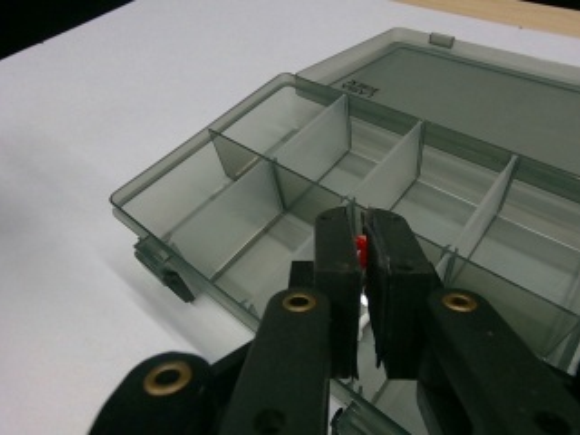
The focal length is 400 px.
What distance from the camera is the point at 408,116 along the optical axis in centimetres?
19.9

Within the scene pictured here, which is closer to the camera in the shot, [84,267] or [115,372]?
[115,372]

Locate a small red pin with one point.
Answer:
(359,247)

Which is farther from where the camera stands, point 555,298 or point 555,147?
point 555,147

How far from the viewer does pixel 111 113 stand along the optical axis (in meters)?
0.326

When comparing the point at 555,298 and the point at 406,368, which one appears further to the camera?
the point at 555,298

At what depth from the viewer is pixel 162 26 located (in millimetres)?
421

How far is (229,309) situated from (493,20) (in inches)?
14.17

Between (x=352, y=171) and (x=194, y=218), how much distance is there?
4.09 inches

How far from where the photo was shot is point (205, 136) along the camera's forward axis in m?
0.222

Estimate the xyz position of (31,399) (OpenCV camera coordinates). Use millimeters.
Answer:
(-113, 80, 182)

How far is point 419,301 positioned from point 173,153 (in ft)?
0.564

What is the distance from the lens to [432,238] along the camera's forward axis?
0.646 feet

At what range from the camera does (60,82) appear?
37.3 centimetres

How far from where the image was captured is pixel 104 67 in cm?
37.8

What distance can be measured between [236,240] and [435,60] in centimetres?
21.4

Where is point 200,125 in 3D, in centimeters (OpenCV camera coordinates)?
(-6.5, -6.7, 29.6)

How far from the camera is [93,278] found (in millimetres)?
221
